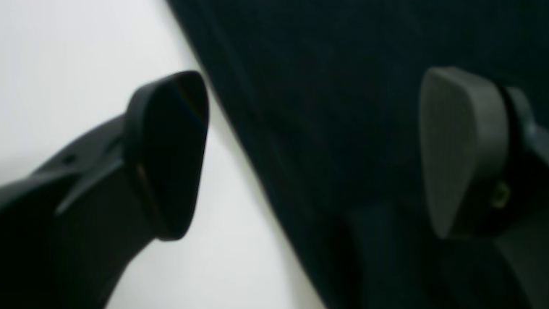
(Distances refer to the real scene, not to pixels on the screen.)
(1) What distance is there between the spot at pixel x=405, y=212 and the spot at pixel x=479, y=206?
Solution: 0.124 meters
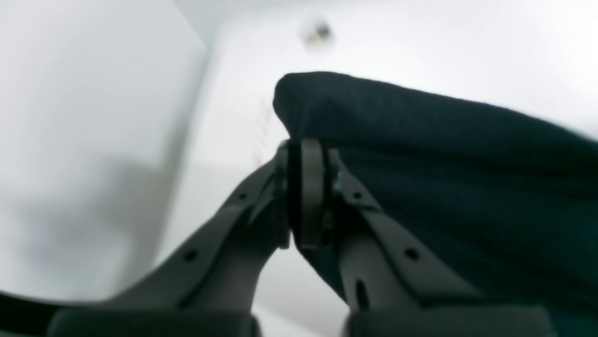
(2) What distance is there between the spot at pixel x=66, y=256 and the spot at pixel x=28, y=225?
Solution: 0.076 meters
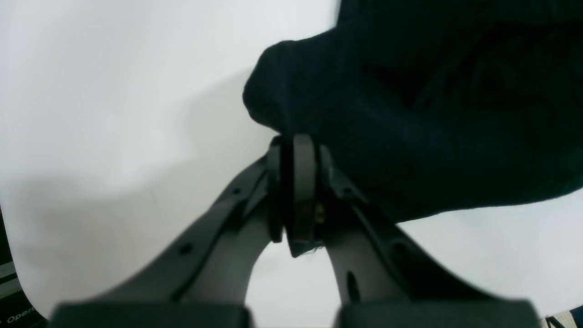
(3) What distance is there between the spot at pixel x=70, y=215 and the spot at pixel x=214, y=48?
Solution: 0.227 meters
